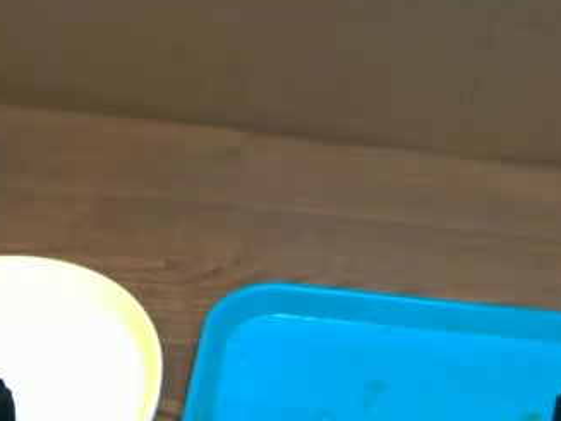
Say whether the arm needs to shift left or right to align with the tray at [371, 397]. Right.
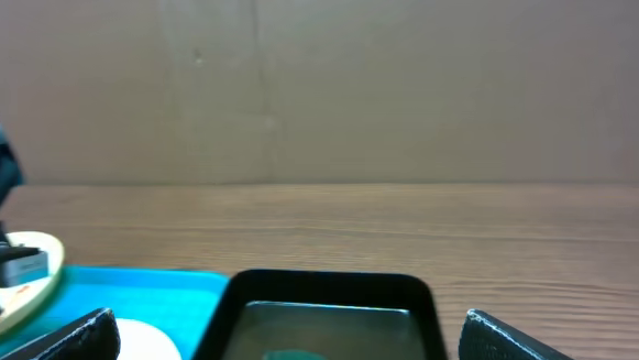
Say whether the arm needs to shift left or right to align with the turquoise tray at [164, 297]. Left.
